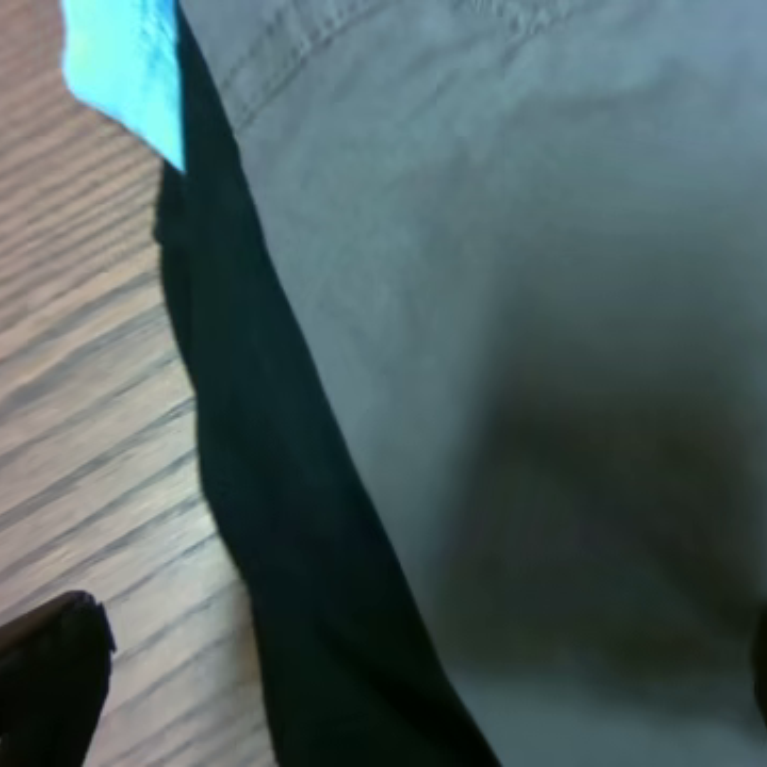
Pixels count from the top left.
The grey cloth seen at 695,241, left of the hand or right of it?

Right

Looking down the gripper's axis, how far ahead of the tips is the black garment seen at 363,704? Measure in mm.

Roughly 23 mm

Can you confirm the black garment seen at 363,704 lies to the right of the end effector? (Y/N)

N

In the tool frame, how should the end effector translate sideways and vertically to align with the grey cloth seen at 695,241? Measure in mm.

45 mm right, 44 mm up

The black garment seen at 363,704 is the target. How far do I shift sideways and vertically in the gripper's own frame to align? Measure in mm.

13 mm left, 41 mm down

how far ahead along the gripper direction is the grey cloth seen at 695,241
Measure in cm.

Roughly 4.4 cm

